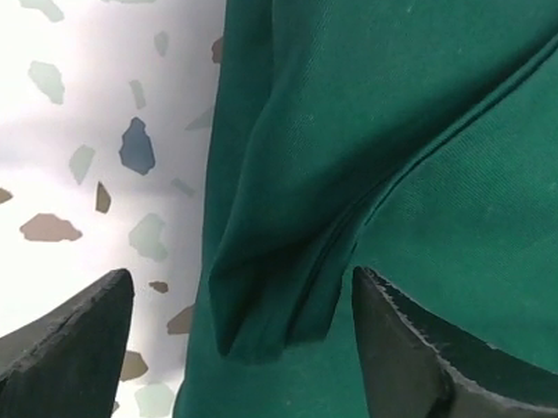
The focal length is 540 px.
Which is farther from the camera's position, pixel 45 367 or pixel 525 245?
pixel 525 245

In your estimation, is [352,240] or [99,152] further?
[99,152]

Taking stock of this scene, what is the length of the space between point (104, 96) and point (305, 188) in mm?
83

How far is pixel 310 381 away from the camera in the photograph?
193 millimetres

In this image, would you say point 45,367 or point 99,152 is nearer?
point 45,367

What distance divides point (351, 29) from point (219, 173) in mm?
67

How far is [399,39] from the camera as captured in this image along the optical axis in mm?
142

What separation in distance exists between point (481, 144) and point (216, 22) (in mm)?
98

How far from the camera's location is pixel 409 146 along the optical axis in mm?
156

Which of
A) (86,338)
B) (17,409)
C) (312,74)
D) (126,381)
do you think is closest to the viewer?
(17,409)

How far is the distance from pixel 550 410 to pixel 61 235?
18.3 cm

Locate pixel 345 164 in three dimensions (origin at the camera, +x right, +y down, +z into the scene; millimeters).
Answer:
(18, -13, 149)

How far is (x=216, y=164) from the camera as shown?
0.594ft

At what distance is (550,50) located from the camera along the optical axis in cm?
16.1

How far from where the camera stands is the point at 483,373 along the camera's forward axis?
8.0 cm

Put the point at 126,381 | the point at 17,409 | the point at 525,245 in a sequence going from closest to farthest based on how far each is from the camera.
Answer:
the point at 17,409 < the point at 525,245 < the point at 126,381

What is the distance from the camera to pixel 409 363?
0.095m

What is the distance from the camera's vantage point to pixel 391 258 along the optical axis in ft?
0.581

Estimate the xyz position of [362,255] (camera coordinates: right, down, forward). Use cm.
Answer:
(2.6, 1.5, 17.4)

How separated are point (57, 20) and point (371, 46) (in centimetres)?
10.0

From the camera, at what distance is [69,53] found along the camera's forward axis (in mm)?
173

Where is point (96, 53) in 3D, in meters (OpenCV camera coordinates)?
(-0.061, -0.052, 0.176)

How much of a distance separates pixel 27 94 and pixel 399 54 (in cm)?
11.9
